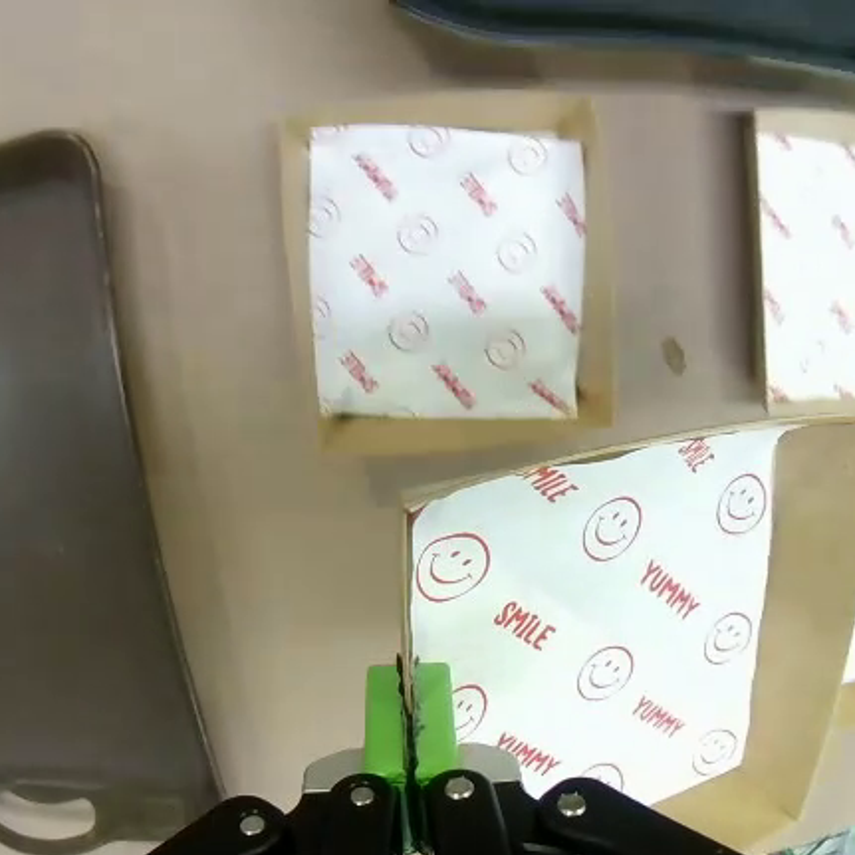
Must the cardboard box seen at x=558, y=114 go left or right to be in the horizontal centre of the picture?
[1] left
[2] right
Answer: [1]
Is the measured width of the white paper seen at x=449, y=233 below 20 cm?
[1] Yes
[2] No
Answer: [1]
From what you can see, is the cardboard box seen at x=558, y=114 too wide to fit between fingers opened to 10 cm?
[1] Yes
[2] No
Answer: [1]
